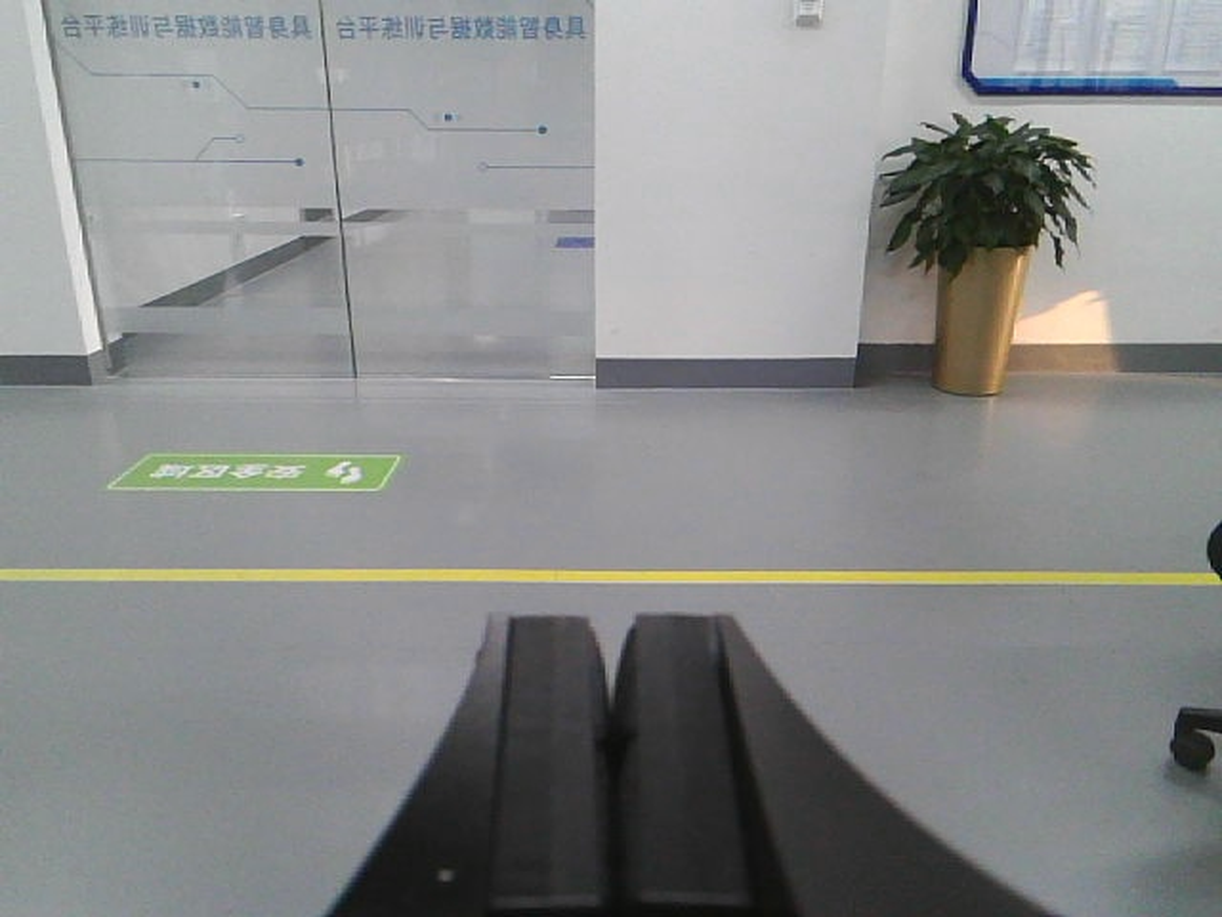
Is less or more of the green floor sign at (163,469) found on the photo's left half than on its right half?
=> More
If the blue-framed notice board at (1028,46) were slid straight up to the top edge of the photo, would it still be in the left half?
=> No
